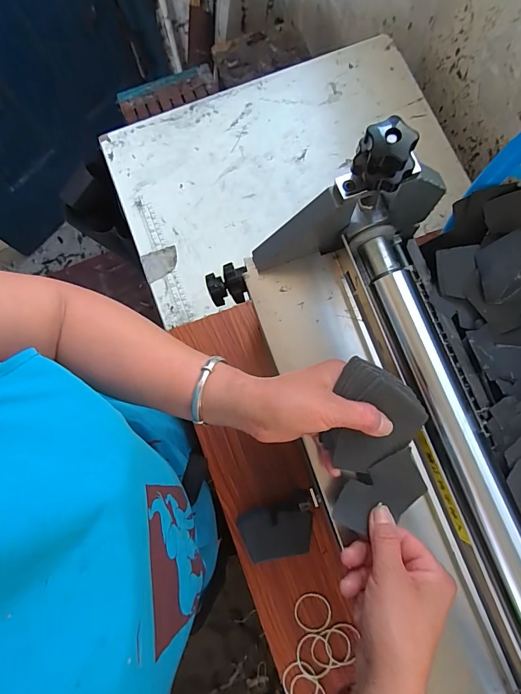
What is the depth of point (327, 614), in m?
0.518
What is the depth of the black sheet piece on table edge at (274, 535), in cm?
51.5
